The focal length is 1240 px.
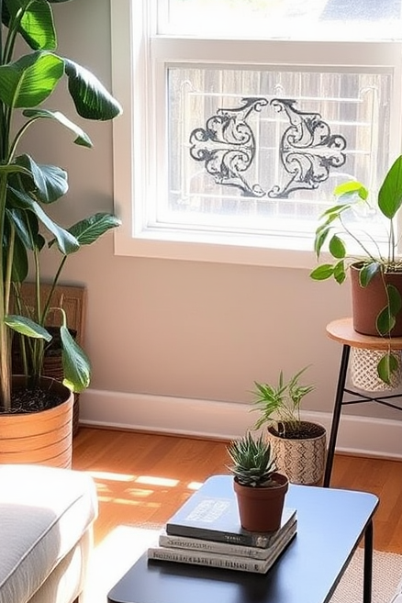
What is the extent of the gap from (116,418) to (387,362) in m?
1.31

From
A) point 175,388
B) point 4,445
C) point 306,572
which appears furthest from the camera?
point 175,388

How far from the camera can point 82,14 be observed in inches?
183

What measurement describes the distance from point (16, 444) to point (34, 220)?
774mm

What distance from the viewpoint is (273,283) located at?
4.66 m

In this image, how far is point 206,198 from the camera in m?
4.79

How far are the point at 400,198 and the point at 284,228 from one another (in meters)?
0.69

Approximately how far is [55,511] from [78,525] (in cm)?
12

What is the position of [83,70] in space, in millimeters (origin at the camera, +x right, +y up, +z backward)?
(-385, 755, -4055)

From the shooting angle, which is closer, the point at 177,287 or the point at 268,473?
the point at 268,473

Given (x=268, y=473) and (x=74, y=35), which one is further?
(x=74, y=35)

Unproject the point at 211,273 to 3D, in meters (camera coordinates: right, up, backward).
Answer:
(0.04, 0.11, -4.74)

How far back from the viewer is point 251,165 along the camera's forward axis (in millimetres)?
4709

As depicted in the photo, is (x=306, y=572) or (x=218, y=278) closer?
(x=306, y=572)

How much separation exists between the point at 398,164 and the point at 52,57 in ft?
3.88

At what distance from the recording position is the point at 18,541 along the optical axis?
295 centimetres

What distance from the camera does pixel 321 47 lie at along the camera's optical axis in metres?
4.49

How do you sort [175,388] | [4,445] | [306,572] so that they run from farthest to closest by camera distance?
[175,388] > [4,445] > [306,572]

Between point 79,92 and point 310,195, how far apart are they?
41.3 inches

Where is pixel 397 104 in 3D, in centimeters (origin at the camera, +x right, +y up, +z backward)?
(71, 71, -446)

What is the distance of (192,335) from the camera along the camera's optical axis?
4818 mm

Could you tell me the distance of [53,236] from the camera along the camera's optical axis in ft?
13.9

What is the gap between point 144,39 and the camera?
15.3ft
